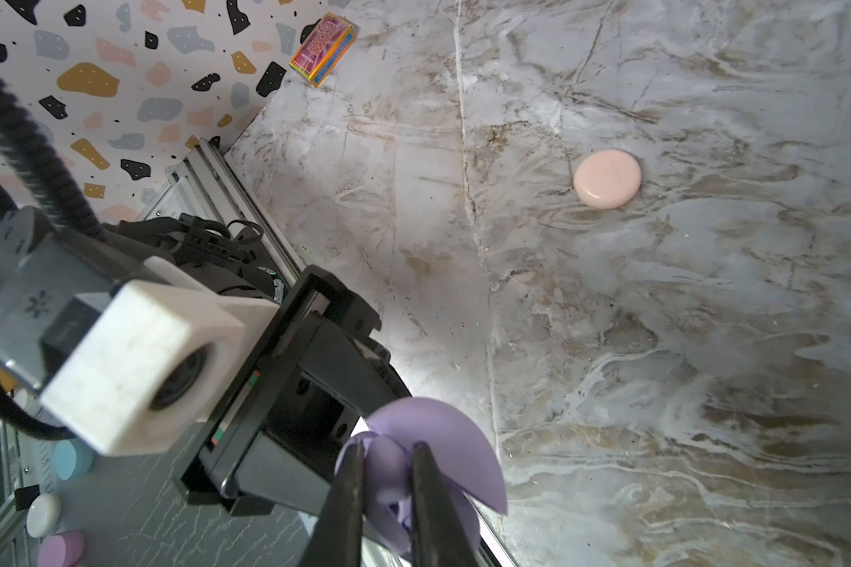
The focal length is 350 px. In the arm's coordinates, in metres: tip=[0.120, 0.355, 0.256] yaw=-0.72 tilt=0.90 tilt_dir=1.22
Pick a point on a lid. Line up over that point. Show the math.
Lid: at (453, 440)
Spot straight below the gripper: (384, 461)
Error right in the image ≈ 0.016 m
Error up in the image ≈ 0.003 m
Image right, in the arm's axes = (cos(yaw), sin(yaw)) = (cos(-0.72), sin(-0.72)) = (0.752, -0.659)
Image up, in the arm's axes = (-sin(yaw), cos(yaw)) = (0.659, 0.752)
Move = error right × image right + error up × image up = 0.016 × (0.752, -0.659) + 0.003 × (0.659, 0.752) = (0.014, -0.008) m
New position = tip + move = (0.120, 0.355) + (0.014, -0.008) = (0.134, 0.347) m
Distance to move = √(0.014² + (-0.008)²) = 0.016 m
Lined up before moving (within 0.02 m)? 0.016 < 0.02, so yes
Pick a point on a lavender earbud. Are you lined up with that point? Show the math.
Lavender earbud: at (385, 464)
Spot straight below the gripper: (384, 461)
Error right in the image ≈ 0.003 m
Error up in the image ≈ 0.000 m
Image right, in the arm's axes = (cos(yaw), sin(yaw)) = (cos(-0.72), sin(-0.72)) = (0.752, -0.659)
Image up, in the arm's axes = (-sin(yaw), cos(yaw)) = (0.659, 0.752)
Move = error right × image right + error up × image up = 0.003 × (0.752, -0.659) + 0.000 × (0.659, 0.752) = (0.002, -0.002) m
New position = tip + move = (0.120, 0.355) + (0.002, -0.002) = (0.122, 0.353) m
Distance to move = √(0.002² + (-0.002)²) = 0.003 m
Lined up (within 0.02 m)? 0.003 < 0.02, so yes
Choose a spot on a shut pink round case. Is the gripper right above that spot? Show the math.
Shut pink round case: at (607, 178)
Spot straight below the gripper: (384, 461)
Error right in the image ≈ 0.109 m
Error up in the image ≈ 0.177 m
Image right, in the arm's axes = (cos(yaw), sin(yaw)) = (cos(-0.72), sin(-0.72)) = (0.752, -0.659)
Image up, in the arm's axes = (-sin(yaw), cos(yaw)) = (0.659, 0.752)
Move = error right × image right + error up × image up = 0.109 × (0.752, -0.659) + 0.177 × (0.659, 0.752) = (0.199, 0.061) m
New position = tip + move = (0.120, 0.355) + (0.199, 0.061) = (0.319, 0.416) m
Distance to move = √(0.199² + 0.061²) = 0.208 m
Lined up (within 0.02 m)? 0.208 ≥ 0.02, so no
